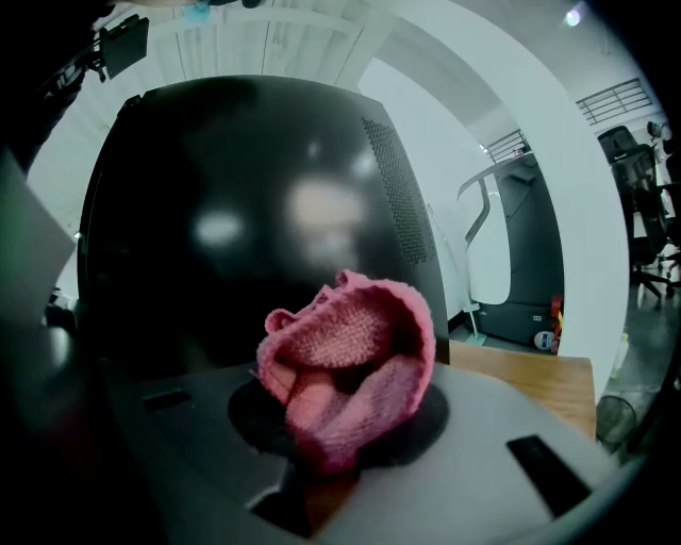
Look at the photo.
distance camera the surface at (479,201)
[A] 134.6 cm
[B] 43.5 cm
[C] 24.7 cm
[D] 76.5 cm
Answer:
D
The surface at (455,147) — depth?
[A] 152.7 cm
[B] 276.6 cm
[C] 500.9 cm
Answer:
A
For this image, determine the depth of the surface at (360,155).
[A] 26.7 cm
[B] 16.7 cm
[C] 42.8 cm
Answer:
B
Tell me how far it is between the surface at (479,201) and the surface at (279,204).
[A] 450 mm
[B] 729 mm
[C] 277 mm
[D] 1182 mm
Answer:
D
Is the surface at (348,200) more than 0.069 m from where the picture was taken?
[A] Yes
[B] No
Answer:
A
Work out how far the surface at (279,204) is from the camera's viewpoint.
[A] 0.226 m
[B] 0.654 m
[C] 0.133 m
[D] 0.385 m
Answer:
C
